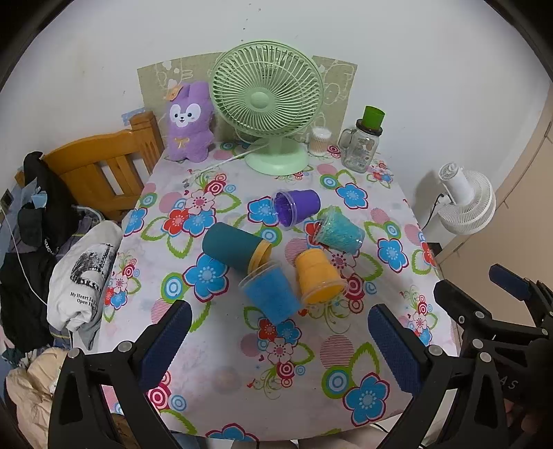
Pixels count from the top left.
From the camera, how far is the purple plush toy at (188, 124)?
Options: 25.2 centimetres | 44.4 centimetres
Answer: 44.4 centimetres
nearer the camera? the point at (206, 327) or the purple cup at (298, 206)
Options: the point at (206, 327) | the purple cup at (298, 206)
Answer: the point at (206, 327)
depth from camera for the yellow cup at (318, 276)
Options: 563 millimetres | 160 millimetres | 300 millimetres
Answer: 300 millimetres
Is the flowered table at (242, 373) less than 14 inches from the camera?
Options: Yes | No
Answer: Yes
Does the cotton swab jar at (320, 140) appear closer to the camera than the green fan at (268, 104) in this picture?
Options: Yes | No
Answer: No
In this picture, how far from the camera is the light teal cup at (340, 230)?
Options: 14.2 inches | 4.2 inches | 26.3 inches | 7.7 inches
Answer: 14.2 inches
